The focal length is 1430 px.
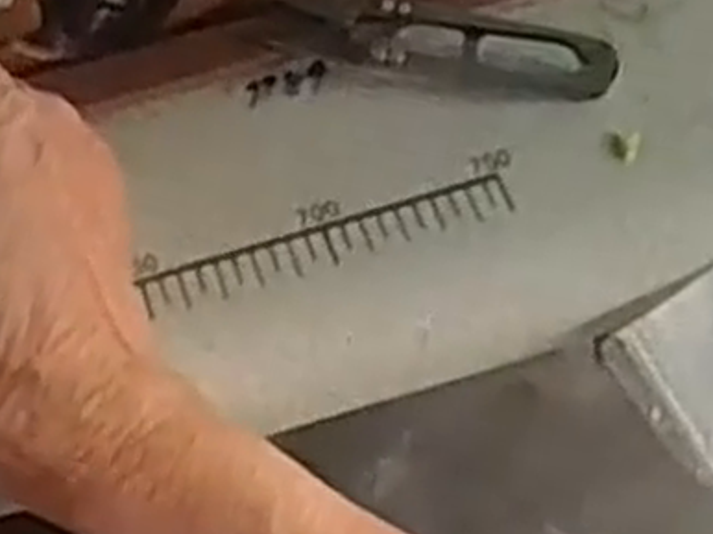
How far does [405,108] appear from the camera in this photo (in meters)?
0.411

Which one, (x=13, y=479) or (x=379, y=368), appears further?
(x=379, y=368)

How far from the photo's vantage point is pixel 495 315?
0.398 m

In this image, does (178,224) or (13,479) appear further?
(178,224)

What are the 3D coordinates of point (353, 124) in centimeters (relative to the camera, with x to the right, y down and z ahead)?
(-0.1, -4.0, 40.9)

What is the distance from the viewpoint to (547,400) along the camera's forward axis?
33.81 inches

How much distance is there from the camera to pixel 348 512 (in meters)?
0.329

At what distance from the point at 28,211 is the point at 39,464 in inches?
2.19

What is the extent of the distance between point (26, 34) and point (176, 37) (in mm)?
43

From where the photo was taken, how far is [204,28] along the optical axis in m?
0.412

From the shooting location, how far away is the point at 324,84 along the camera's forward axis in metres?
0.412

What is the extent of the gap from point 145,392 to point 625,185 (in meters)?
0.151

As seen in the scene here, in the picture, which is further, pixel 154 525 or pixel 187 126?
pixel 187 126

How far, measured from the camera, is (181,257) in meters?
0.386

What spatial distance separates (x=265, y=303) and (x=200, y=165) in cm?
4.7

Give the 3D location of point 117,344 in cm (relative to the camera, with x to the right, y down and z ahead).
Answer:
(-5.5, 1.8, 32.8)

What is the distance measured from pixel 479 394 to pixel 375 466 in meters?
0.077

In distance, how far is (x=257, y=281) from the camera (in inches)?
15.09

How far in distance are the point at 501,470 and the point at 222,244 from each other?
1.678 feet

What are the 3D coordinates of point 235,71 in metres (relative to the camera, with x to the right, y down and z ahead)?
(-0.035, -0.056, 0.411)

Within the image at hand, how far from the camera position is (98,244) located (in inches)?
13.35
